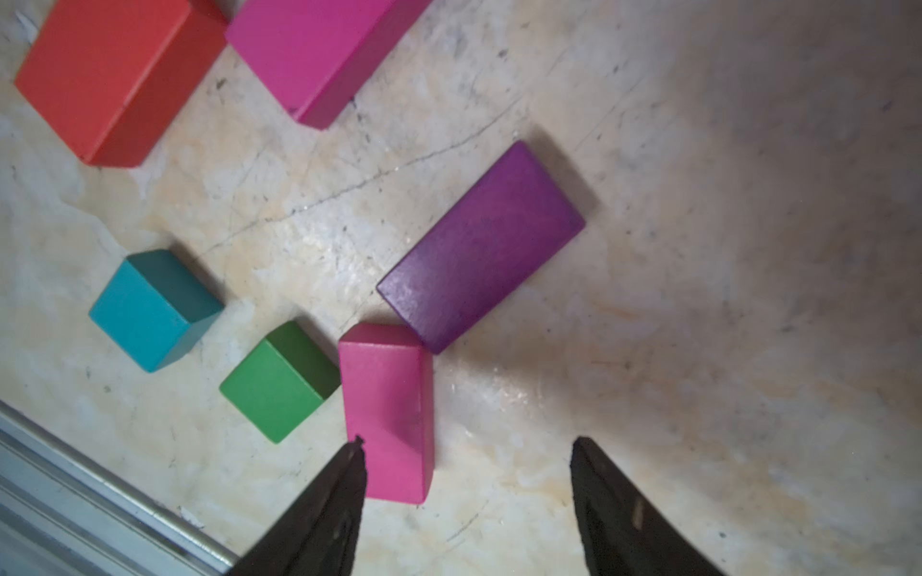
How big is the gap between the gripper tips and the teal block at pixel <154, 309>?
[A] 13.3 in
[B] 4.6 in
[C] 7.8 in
B

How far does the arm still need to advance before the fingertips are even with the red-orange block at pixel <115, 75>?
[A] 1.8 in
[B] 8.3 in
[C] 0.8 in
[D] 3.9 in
A

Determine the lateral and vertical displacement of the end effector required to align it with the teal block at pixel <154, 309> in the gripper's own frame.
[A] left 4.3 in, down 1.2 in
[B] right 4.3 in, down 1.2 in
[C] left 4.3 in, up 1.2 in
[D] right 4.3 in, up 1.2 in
C

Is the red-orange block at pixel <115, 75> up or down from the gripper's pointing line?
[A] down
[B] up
B

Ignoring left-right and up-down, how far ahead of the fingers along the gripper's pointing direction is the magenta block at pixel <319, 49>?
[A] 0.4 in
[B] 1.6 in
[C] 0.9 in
B

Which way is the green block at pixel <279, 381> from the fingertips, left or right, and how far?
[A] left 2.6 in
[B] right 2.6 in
A

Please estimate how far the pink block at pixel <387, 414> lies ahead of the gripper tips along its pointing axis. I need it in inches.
0.6 in

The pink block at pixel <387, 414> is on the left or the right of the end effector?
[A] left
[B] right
A

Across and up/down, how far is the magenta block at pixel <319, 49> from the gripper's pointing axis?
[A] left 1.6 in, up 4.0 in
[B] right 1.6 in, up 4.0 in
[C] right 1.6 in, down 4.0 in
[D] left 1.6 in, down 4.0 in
A

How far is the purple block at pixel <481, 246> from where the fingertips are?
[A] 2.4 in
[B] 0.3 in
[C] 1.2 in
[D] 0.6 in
A

